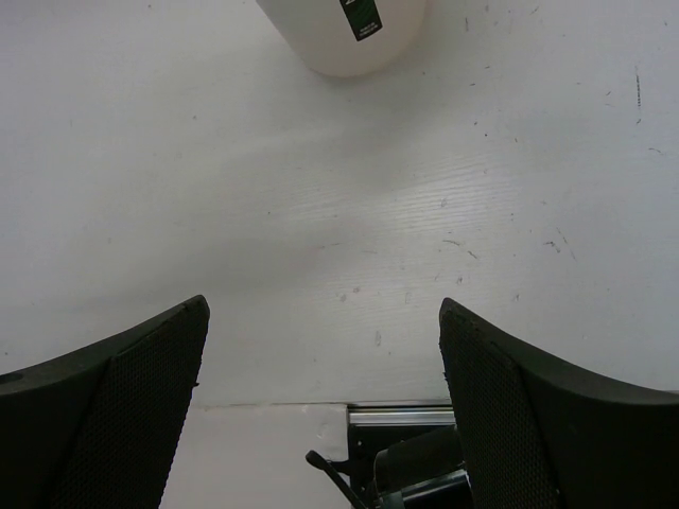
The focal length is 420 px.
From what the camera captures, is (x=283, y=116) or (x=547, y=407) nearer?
(x=547, y=407)

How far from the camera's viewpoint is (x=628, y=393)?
67 mm

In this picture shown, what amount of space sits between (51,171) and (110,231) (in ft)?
0.493

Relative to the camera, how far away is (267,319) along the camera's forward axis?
438 mm

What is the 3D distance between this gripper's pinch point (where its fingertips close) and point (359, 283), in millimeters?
266

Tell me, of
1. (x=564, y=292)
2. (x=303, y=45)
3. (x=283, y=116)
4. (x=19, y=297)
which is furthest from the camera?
(x=19, y=297)

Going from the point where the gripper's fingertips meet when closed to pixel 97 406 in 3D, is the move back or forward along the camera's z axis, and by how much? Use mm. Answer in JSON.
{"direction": "back", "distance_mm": 67}

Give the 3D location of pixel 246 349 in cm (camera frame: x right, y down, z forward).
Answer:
(-9.9, 9.4, 44.0)

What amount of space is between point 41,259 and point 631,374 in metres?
0.680

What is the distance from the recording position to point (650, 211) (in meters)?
0.346

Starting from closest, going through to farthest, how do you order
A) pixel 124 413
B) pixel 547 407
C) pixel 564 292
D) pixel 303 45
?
pixel 547 407 → pixel 124 413 → pixel 564 292 → pixel 303 45

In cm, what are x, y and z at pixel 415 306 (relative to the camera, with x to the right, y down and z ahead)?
(7.1, 4.4, 39.4)

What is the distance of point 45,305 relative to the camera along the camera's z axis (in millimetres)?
537

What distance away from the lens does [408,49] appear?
43.6 centimetres

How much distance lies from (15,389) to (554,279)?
379mm

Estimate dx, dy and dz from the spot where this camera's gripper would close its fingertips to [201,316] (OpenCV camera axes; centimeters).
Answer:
(-4.1, 0.3, -0.7)

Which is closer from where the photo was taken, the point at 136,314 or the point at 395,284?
the point at 395,284

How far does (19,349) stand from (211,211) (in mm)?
328

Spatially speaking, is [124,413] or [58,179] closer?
[124,413]

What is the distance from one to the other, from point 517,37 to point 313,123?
221 millimetres

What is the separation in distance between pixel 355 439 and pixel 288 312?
0.461 feet

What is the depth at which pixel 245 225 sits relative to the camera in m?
0.464

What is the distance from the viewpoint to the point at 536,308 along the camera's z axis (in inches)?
14.25

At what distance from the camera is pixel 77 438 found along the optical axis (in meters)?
0.077

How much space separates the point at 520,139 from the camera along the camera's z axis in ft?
1.272

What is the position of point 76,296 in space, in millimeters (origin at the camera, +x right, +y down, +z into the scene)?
(-334, 45, 523)

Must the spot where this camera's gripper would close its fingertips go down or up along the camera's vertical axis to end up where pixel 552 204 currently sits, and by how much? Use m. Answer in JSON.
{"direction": "up", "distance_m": 0.068}
